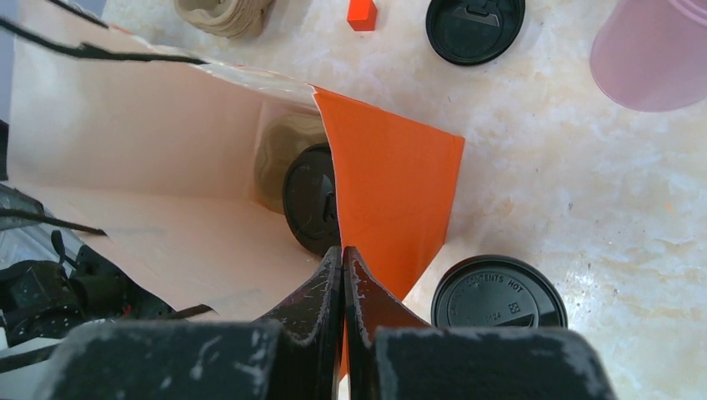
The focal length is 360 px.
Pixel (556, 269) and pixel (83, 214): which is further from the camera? pixel (556, 269)
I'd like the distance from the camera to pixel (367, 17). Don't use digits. thirty-nine centimetres
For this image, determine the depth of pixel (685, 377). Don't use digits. thirty centimetres
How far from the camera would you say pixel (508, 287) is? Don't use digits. twenty-four centimetres
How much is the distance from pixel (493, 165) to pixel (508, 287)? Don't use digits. sixteen centimetres
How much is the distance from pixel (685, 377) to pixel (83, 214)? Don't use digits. forty-eight centimetres
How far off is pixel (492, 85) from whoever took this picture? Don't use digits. thirty-seven centimetres
